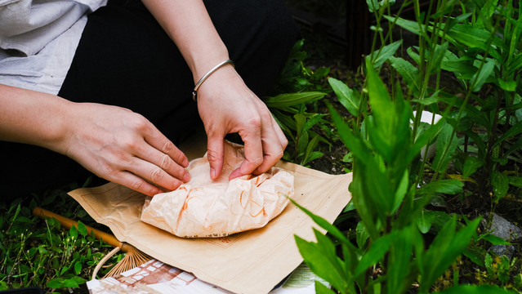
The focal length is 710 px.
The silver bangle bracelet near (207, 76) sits 88.4 centimetres from the camera.
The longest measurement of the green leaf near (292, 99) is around 8.8 centimetres.
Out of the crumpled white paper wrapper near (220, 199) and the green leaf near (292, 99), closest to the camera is the crumpled white paper wrapper.
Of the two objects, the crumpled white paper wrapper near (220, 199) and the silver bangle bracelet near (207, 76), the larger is the crumpled white paper wrapper.
